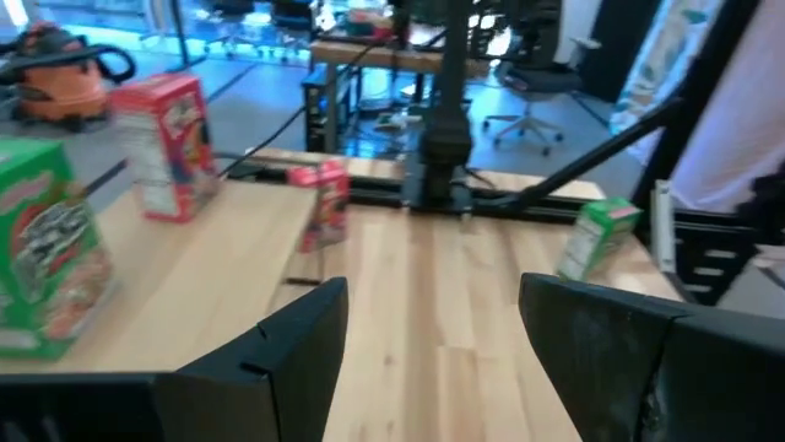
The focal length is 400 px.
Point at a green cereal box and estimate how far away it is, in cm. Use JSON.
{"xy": [55, 265], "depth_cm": 24.2}
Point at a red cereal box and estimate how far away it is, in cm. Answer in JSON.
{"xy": [325, 232], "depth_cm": 59.1}
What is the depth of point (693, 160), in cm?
307.8
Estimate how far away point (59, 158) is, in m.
0.240
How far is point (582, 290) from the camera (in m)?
0.084
